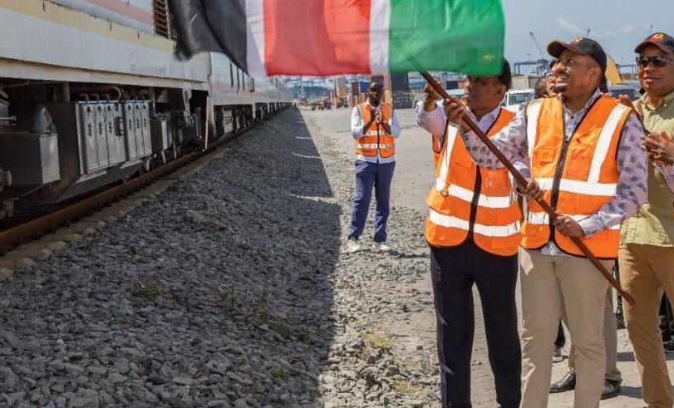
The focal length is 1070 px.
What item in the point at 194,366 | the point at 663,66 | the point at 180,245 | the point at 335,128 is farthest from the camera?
the point at 335,128

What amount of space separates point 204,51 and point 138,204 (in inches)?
301

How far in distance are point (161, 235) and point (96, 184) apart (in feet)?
7.37

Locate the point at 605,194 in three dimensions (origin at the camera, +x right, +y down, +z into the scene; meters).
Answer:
(1.18, -0.04, 4.67)

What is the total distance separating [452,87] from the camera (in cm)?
7292

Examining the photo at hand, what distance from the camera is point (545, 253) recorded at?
15.8ft

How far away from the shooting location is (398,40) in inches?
165

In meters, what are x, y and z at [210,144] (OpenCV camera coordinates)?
(-2.75, -1.31, 23.37)

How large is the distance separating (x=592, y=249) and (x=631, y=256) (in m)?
0.82

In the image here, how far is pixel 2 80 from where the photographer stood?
340 inches

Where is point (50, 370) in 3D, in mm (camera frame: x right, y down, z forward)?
(-1429, 826, 5426)

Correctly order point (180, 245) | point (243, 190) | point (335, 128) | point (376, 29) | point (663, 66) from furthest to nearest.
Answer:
point (335, 128), point (243, 190), point (180, 245), point (663, 66), point (376, 29)

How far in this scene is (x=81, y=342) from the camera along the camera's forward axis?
5.93 m

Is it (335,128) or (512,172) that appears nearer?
(512,172)

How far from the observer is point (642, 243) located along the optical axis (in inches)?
210

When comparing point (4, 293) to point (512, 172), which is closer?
point (512, 172)

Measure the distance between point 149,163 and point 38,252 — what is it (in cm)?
793

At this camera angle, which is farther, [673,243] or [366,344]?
[366,344]

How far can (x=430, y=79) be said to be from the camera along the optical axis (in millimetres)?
4532

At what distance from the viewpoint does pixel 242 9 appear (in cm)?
420

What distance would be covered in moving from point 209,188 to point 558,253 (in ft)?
30.8

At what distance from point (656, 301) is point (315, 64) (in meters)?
2.36

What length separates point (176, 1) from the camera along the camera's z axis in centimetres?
421
